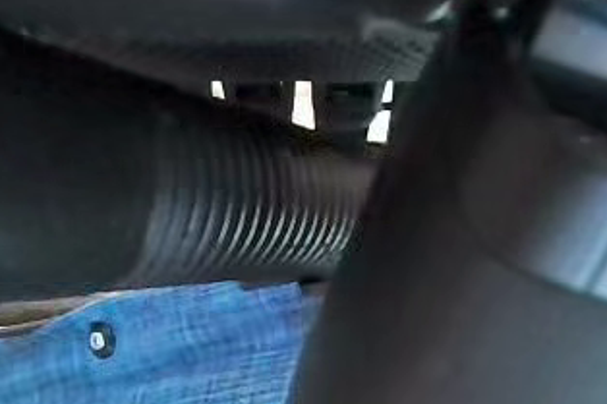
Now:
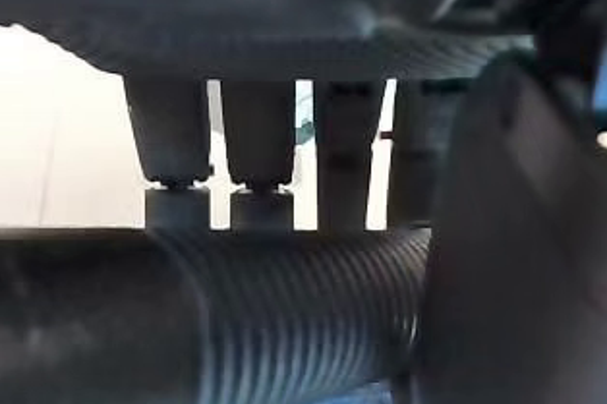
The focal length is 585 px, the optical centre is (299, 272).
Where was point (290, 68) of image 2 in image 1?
on the gripper
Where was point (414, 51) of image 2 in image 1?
on the gripper
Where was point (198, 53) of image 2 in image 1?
on the gripper
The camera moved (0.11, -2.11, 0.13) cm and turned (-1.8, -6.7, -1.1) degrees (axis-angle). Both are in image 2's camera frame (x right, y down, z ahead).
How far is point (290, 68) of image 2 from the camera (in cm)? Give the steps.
In image 1: it moves with the camera, so can't triangulate
Depth by eye ~ 8.4 cm
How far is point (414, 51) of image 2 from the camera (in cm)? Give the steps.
In image 1: it moves with the camera, so can't triangulate
Depth by eye ~ 7.4 cm
